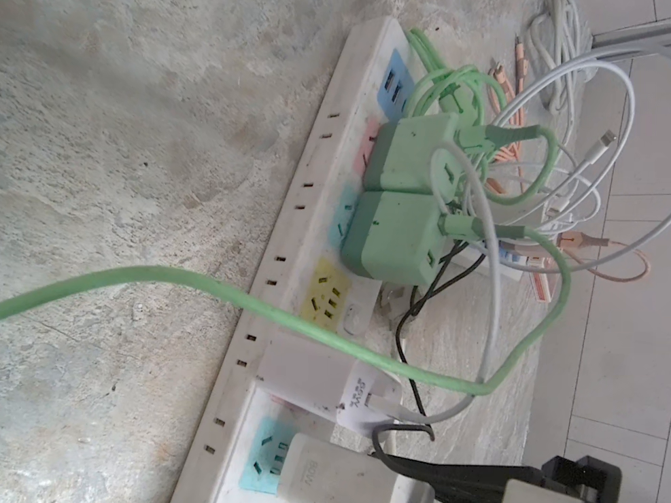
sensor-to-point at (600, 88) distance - 836 millimeters
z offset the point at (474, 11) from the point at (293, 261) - 210 millimeters
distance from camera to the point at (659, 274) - 745 millimeters
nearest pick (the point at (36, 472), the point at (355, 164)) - the point at (36, 472)
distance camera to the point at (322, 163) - 253 millimeters
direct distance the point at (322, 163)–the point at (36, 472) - 189 millimeters
